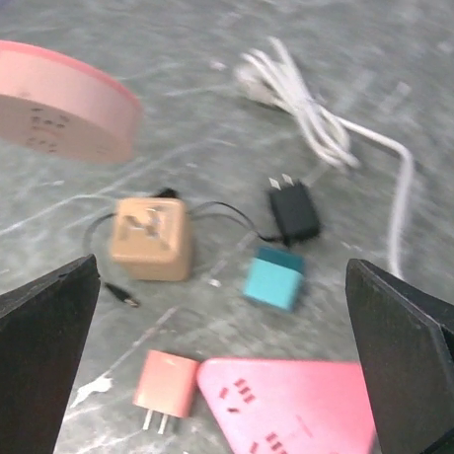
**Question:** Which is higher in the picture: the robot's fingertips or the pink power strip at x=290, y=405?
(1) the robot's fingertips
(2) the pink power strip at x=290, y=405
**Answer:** (1)

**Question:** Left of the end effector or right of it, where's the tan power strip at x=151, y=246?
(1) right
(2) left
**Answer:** (2)

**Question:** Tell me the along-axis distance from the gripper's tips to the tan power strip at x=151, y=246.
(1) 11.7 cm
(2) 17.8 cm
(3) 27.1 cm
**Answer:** (1)

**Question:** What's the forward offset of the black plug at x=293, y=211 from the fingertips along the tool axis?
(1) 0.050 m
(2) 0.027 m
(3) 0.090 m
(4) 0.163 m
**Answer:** (4)

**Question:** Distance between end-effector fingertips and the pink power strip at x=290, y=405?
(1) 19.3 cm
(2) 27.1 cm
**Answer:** (1)

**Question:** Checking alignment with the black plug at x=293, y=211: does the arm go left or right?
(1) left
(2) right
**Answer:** (2)

